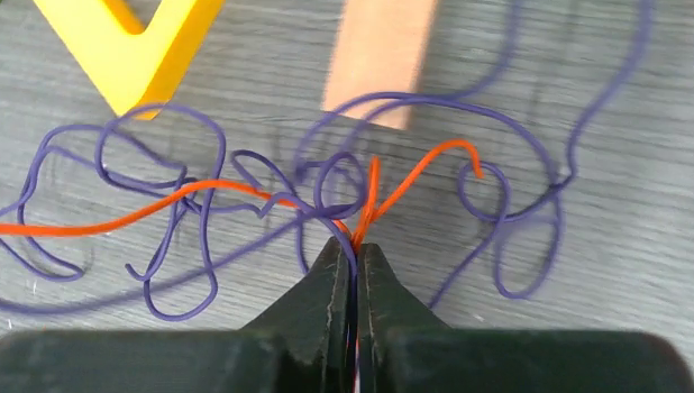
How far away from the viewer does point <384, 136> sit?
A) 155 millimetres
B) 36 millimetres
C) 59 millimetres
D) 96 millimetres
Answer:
A
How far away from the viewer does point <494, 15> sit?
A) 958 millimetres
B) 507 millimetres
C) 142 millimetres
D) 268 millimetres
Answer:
C
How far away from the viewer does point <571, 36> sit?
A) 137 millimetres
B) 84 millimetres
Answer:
A
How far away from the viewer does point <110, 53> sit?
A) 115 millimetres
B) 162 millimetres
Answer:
B
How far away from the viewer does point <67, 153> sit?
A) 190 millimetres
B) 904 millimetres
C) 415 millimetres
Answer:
A
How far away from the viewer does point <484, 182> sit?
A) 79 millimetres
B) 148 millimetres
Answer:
B
